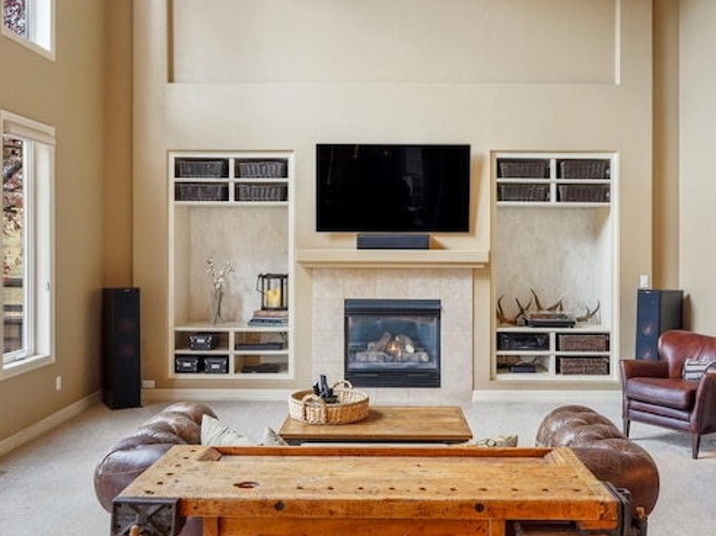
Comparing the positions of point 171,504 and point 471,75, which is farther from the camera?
point 471,75

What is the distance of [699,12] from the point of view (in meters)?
5.51

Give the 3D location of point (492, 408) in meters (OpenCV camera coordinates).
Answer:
(1.25, 1.31, 5.63)

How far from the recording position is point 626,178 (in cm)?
578

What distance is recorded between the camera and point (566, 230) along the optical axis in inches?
249

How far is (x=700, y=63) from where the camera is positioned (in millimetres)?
5488

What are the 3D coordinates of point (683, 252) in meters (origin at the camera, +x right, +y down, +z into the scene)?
(3.17, -0.15, 5.77)

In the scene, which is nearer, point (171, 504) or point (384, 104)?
point (171, 504)

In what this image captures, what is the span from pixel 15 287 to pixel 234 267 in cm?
214

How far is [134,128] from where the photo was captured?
6.06m

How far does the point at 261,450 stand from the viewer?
2.06m

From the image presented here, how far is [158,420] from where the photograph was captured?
9.39 feet

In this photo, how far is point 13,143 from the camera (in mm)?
4809

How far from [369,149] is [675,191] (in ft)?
10.0

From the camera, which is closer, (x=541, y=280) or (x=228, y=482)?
(x=228, y=482)

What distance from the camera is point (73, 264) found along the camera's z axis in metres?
5.49

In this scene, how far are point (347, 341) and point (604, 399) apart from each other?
2.57 metres

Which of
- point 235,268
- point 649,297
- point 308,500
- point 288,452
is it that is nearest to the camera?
point 308,500

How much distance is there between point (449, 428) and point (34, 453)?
118 inches

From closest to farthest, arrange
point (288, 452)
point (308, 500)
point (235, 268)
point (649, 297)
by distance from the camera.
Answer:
point (308, 500)
point (288, 452)
point (649, 297)
point (235, 268)

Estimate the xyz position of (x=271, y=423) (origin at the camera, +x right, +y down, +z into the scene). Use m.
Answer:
(-0.73, 1.33, 5.28)

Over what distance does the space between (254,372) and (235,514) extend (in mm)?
4581

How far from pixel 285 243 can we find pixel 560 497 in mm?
5088
